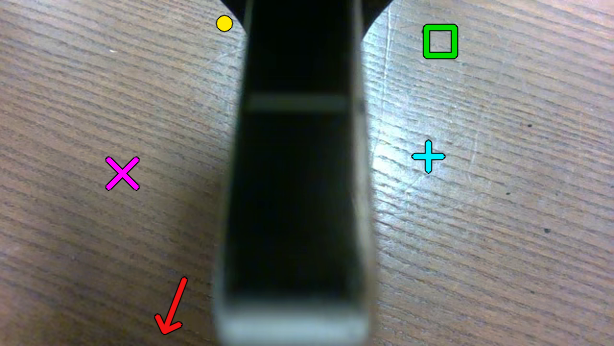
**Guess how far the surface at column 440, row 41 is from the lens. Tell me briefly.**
5.0 inches or so.

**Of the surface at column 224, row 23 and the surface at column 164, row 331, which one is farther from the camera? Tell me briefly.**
the surface at column 224, row 23

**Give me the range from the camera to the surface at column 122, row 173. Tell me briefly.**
Close to 3.9 inches.

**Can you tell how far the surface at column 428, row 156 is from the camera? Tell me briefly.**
Roughly 4.2 inches.

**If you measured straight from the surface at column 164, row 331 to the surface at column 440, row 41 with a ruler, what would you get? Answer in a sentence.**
It's about 5.6 inches.

